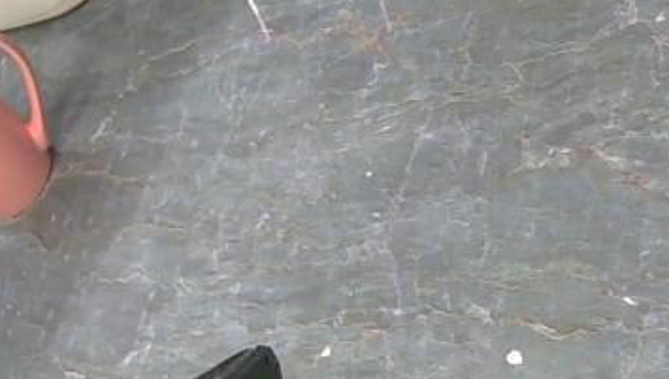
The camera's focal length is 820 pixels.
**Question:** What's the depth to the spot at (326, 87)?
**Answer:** 481 millimeters

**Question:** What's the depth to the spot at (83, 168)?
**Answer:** 568 millimeters

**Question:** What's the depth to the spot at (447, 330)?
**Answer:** 364 millimeters

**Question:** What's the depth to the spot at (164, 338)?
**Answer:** 460 millimeters

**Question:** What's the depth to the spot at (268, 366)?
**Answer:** 147 millimeters

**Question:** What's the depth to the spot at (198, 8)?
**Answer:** 584 millimeters

